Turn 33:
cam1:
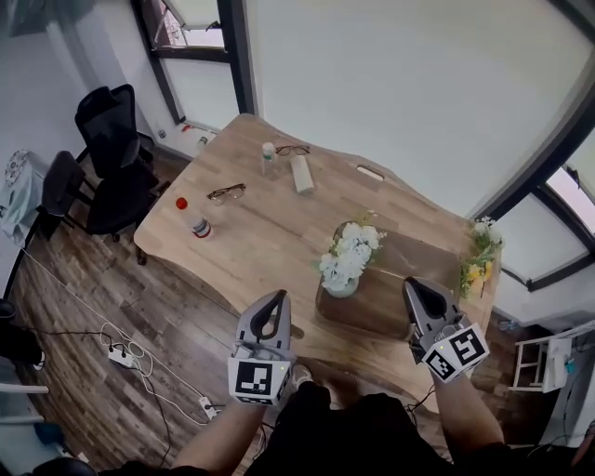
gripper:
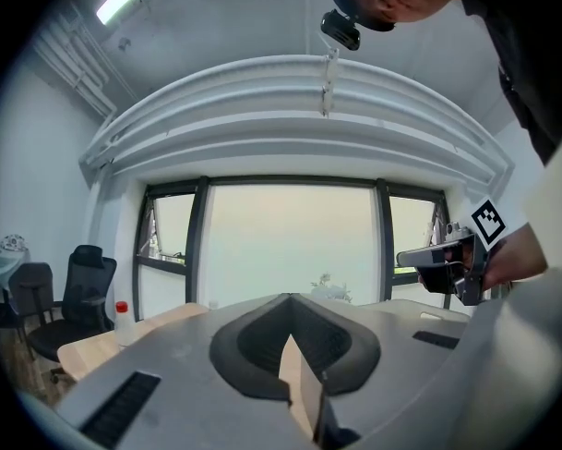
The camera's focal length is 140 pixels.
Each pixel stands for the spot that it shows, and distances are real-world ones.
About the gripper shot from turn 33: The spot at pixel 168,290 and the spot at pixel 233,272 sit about 75.7 cm from each other.
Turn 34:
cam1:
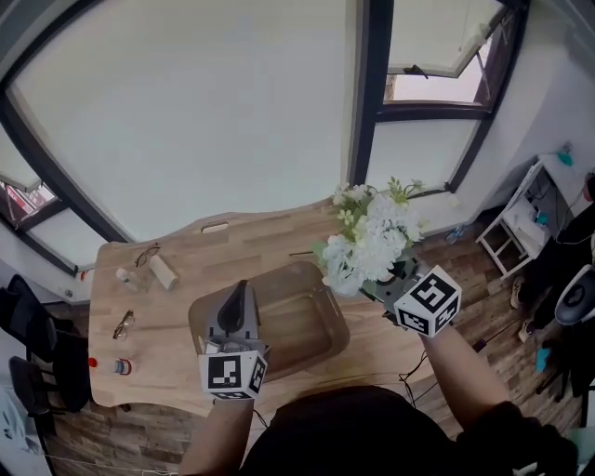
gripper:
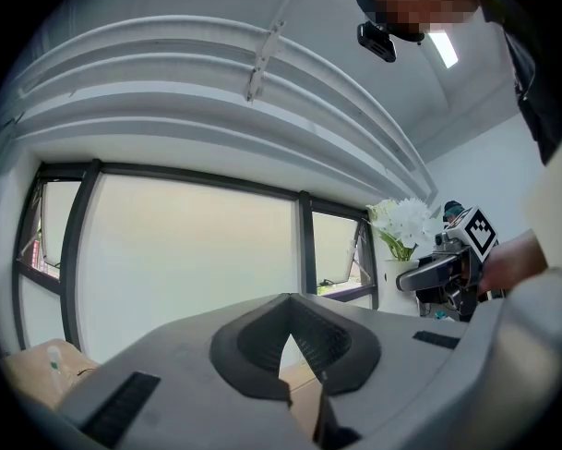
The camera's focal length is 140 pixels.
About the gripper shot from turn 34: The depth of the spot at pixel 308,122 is 75.2 cm.
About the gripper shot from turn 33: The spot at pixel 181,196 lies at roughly 132.8 cm from the camera.
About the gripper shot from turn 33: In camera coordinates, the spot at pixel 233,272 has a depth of 112.0 cm.
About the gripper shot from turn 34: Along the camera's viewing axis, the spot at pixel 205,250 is 79.0 cm out.
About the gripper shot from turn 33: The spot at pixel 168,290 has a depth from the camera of 110.2 cm.
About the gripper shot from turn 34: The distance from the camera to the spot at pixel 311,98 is 58.4 cm.
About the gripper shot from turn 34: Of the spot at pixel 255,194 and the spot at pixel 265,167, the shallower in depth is the spot at pixel 265,167.
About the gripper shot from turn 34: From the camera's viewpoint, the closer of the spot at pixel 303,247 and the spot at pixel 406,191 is the spot at pixel 303,247.
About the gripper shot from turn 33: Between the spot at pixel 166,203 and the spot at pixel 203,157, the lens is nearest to the spot at pixel 203,157.
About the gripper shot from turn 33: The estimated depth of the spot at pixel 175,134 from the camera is 92.6 cm.
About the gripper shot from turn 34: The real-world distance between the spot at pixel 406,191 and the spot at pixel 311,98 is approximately 169.9 cm.
